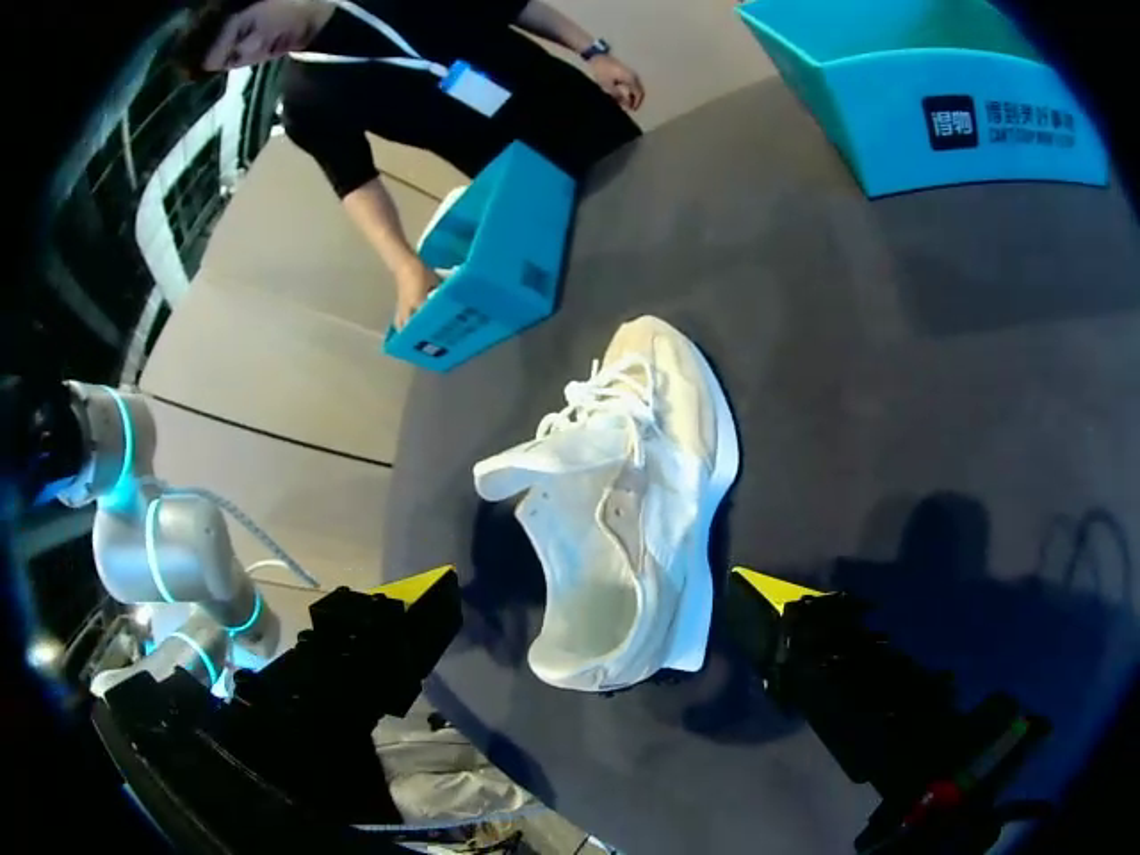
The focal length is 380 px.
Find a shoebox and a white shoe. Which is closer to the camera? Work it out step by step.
Shoebox: pixel (496, 241), depth ~ 42.3 cm
White shoe: pixel (627, 472), depth ~ 21.0 cm
Comparison: 21.0 < 42.3
Closer to the camera: white shoe
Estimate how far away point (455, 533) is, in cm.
53.8
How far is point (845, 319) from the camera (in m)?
0.23
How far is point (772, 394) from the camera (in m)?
0.26
